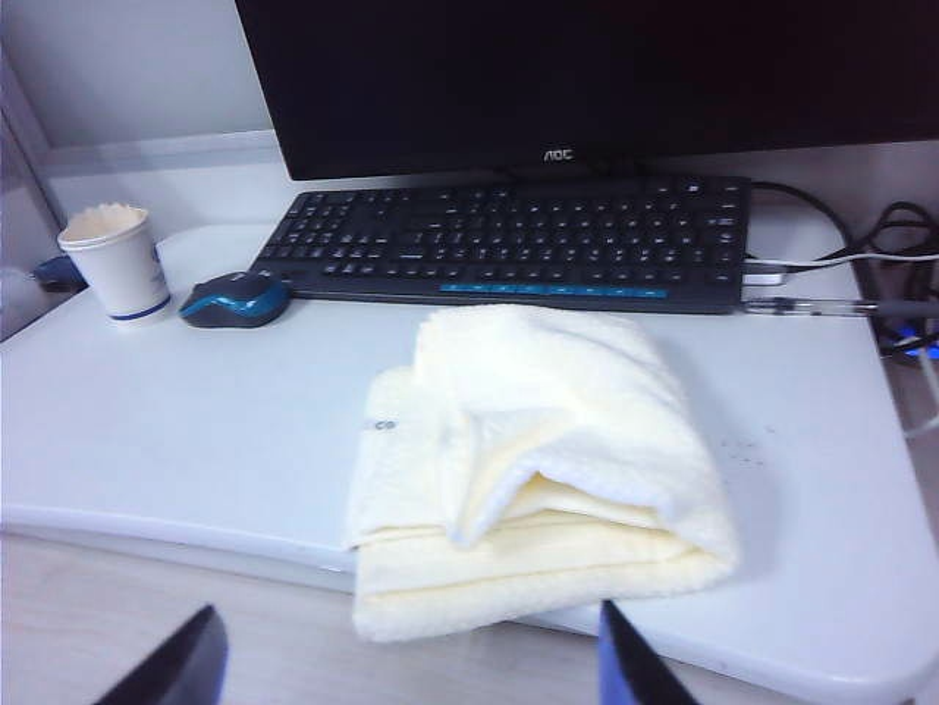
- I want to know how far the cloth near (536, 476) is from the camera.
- about 0.310 m
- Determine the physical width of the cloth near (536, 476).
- about 0.181 m
